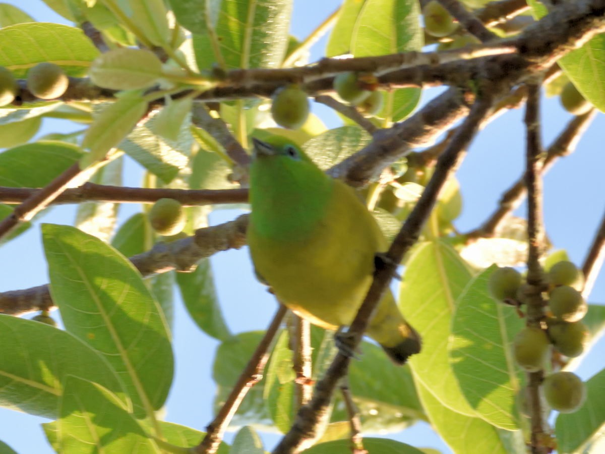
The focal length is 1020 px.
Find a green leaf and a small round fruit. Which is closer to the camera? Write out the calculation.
Green leaf: pixel (111, 311), depth ≈ 39.3 cm
Small round fruit: pixel (531, 348), depth ≈ 34.1 cm
Depths: 34.1 < 39.3
Closer to the camera: small round fruit
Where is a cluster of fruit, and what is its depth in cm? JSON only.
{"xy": [550, 331], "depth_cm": 35.0}
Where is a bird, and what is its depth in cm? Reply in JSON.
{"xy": [317, 246], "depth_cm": 39.6}
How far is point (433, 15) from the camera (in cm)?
45.5
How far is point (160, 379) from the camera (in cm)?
39.8
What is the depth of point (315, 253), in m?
0.396
